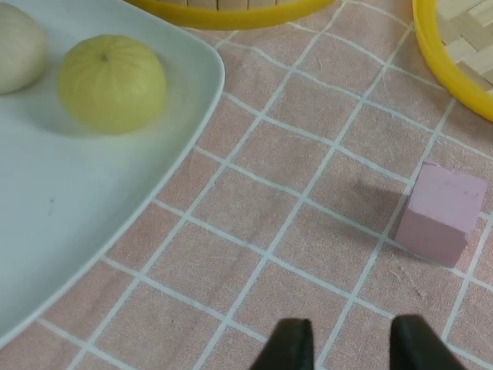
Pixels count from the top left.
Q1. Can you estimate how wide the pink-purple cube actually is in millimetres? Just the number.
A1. 35

